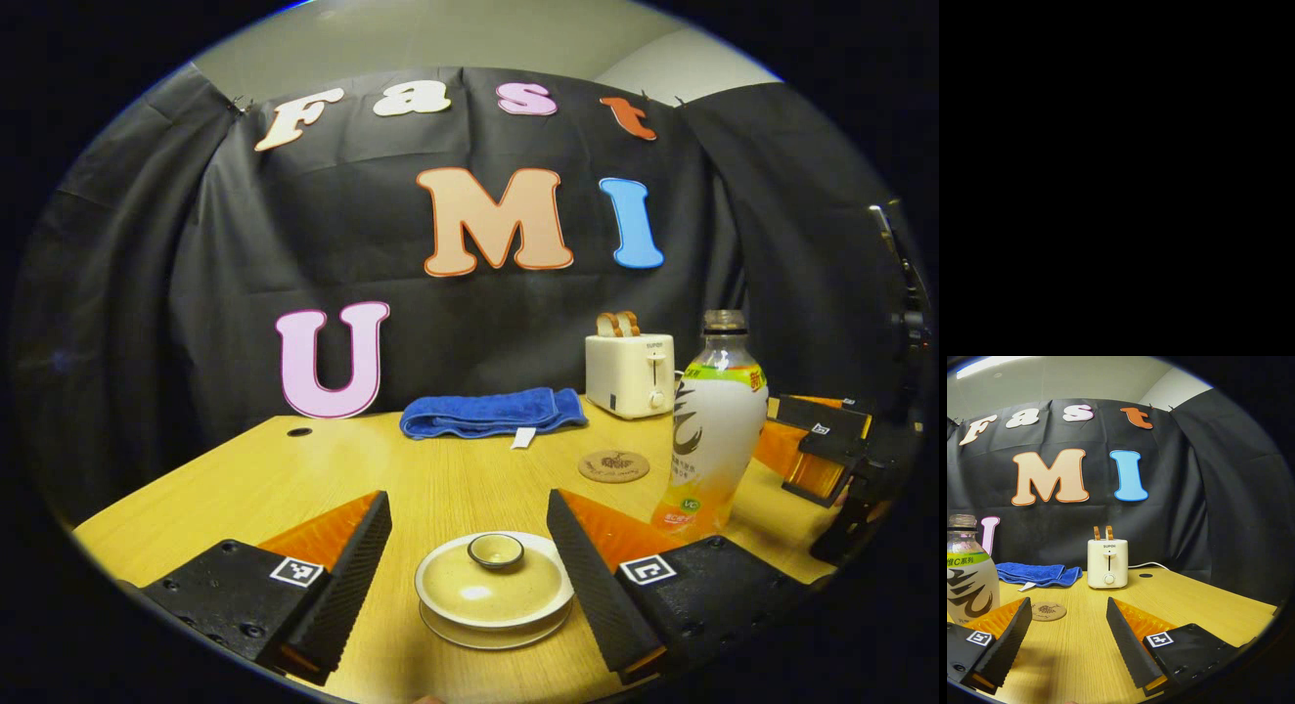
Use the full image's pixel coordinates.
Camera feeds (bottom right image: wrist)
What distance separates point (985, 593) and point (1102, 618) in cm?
21.6

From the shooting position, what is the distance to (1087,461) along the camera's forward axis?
548mm

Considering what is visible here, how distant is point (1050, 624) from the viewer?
0.624ft

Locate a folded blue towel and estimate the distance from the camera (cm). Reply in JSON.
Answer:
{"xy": [1039, 573], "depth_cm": 40.7}

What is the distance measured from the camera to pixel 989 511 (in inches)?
18.46

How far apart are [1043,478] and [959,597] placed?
0.567 meters

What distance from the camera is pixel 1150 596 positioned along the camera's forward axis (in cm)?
33.2

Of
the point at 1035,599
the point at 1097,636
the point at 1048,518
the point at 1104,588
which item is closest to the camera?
the point at 1097,636

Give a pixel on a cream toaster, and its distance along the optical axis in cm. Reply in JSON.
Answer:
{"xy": [1106, 562], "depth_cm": 35.5}

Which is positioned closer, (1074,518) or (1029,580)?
(1029,580)

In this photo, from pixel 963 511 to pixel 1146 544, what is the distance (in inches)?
33.72

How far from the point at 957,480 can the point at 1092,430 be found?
2.492 ft

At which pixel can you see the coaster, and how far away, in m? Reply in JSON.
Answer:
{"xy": [1049, 610], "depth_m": 0.234}

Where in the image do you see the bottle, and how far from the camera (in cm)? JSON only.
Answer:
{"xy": [966, 579], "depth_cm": 6.0}

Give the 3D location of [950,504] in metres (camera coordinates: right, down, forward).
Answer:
(-0.844, -0.169, 0.405)

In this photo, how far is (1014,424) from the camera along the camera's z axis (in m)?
0.475

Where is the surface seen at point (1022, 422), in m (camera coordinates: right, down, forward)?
(-0.434, -0.655, 0.483)

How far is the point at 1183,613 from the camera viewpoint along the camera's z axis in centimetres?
23.9

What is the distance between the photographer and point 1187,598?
30.2 centimetres

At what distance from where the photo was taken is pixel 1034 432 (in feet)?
1.627

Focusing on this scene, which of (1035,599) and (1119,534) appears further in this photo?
(1119,534)

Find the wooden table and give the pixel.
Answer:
[1198,603]
